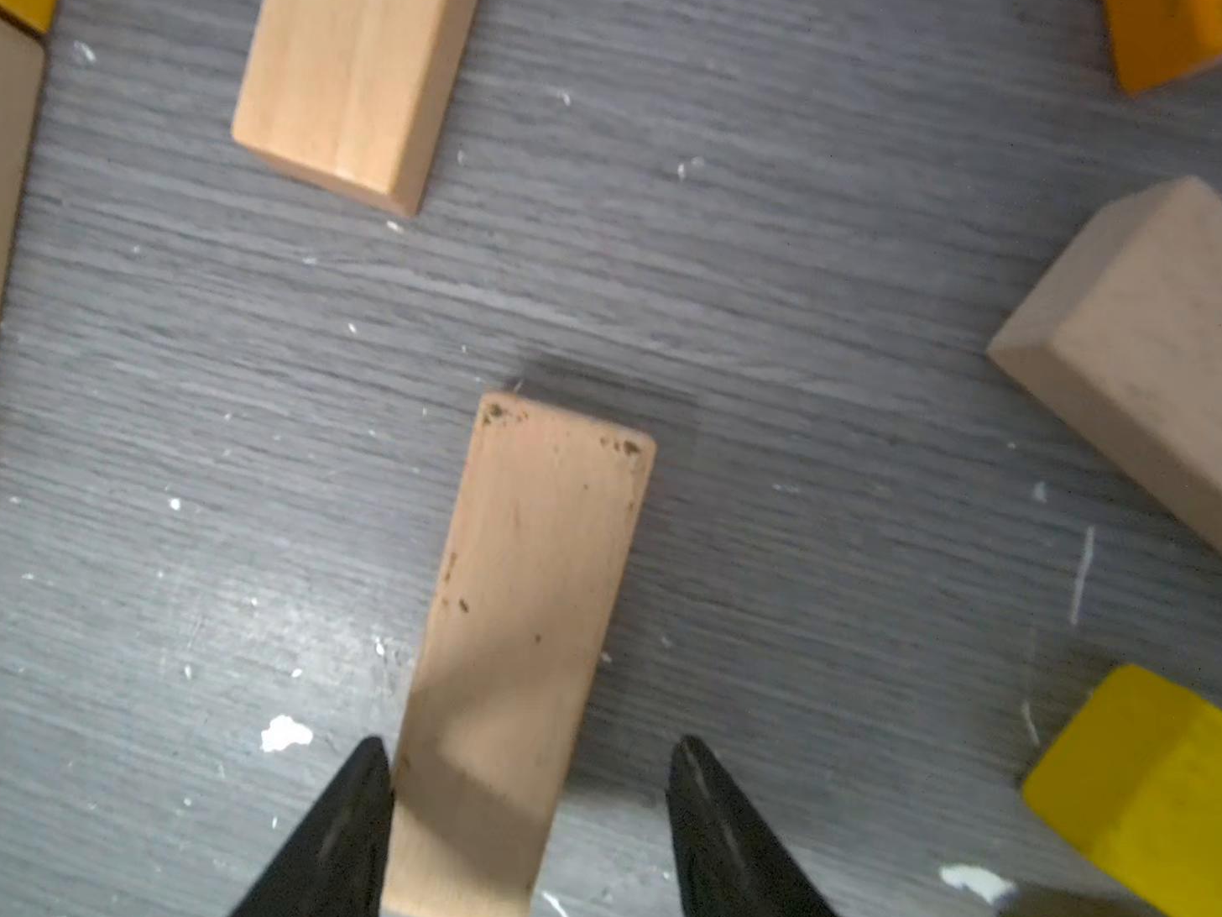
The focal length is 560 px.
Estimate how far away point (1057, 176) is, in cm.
9.4
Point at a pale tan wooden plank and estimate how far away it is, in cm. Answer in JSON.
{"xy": [556, 474], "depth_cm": 8.4}
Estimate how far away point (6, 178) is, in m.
0.11
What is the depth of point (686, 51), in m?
0.10
